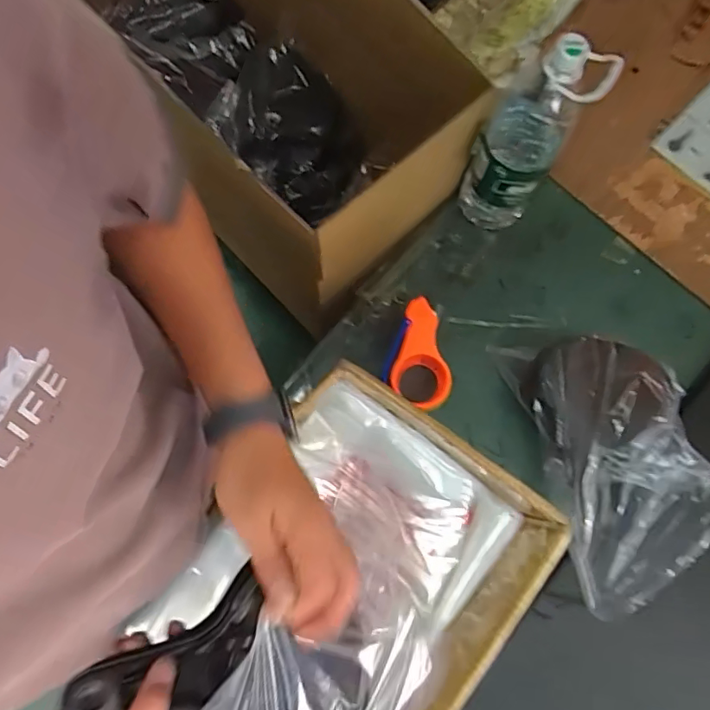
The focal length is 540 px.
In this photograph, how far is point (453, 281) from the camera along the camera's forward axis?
0.829 metres

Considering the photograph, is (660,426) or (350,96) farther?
(350,96)

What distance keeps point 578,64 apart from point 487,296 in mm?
338

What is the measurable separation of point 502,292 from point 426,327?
16.6cm

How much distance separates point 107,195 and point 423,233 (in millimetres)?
600

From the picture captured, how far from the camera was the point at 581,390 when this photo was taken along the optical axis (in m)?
0.694

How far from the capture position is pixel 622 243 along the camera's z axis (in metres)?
0.841

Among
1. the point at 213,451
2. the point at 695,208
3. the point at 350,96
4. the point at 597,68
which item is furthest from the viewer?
the point at 350,96

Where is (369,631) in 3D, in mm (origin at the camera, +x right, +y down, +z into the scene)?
(13, 234, 452)

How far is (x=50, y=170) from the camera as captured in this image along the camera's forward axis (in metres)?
0.238

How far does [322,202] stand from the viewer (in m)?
0.993

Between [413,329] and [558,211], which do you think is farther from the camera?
[558,211]

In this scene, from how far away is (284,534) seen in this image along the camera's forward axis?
0.361 m

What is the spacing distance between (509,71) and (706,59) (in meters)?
0.285

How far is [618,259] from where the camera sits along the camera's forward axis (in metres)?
0.848

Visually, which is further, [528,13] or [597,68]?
[528,13]

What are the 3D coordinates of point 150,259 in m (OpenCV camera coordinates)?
(-0.148, -0.069, 0.390)

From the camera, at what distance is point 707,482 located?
0.617 m

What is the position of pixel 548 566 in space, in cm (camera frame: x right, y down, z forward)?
(19.5, 21.4, 54.0)

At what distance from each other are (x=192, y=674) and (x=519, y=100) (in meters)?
0.730

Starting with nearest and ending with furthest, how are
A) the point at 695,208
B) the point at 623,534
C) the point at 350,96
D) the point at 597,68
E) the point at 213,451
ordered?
the point at 213,451 < the point at 597,68 < the point at 623,534 < the point at 695,208 < the point at 350,96

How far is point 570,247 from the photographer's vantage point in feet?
2.789

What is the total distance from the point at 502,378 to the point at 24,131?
0.700 metres
